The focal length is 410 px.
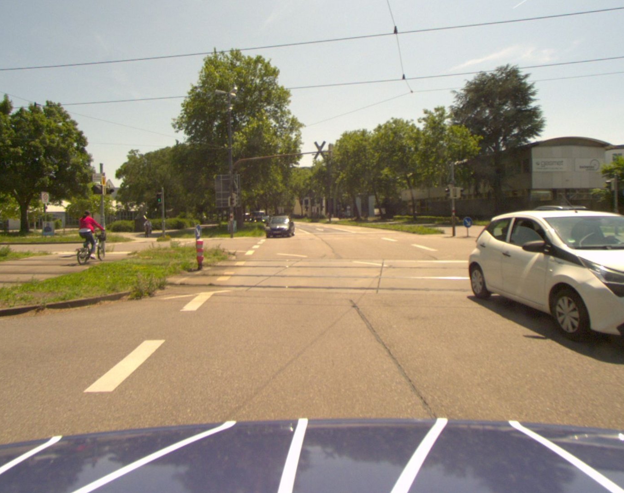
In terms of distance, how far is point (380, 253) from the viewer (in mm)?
16417

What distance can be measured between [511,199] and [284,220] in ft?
115

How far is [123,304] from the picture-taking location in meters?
7.39

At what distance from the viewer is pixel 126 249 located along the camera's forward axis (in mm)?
20156

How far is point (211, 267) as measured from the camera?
1245cm

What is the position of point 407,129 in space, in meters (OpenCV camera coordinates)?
(10.71, -13.08, 45.22)

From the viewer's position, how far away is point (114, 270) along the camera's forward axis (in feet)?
39.5

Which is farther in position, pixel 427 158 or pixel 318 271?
pixel 427 158

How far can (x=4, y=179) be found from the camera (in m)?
32.6

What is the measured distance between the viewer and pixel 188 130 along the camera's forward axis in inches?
1593

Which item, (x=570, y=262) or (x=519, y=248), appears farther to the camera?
(x=519, y=248)

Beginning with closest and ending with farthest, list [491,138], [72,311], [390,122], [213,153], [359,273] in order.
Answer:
[72,311], [359,273], [213,153], [491,138], [390,122]

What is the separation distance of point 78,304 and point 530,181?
49.6 meters

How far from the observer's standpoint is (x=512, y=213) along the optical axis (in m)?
51.3

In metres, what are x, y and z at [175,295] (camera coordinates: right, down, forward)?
(-2.83, 0.99, 8.56)

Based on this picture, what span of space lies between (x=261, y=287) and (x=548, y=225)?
5.68 meters

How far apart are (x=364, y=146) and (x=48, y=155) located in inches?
1712

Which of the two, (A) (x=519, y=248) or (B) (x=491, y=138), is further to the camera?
(B) (x=491, y=138)

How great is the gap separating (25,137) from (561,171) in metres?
54.1

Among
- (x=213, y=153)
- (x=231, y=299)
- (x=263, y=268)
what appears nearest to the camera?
(x=231, y=299)

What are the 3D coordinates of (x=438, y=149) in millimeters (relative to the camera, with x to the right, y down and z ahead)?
(13213, -10205, 42671)

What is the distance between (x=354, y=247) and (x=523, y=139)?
1388 inches

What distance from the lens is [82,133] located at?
4021 centimetres
